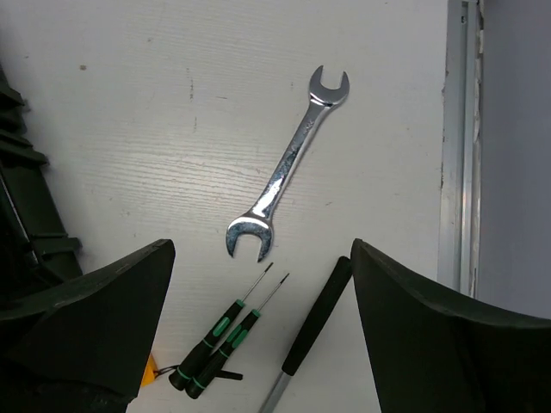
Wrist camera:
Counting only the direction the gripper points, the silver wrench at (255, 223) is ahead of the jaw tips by 4.9 in.
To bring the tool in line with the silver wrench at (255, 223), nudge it left.
